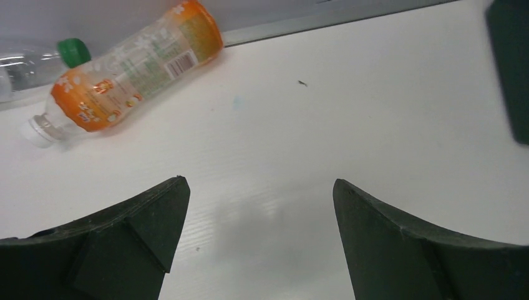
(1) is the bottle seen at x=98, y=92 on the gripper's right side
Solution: no
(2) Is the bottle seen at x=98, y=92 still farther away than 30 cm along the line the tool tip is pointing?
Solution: no
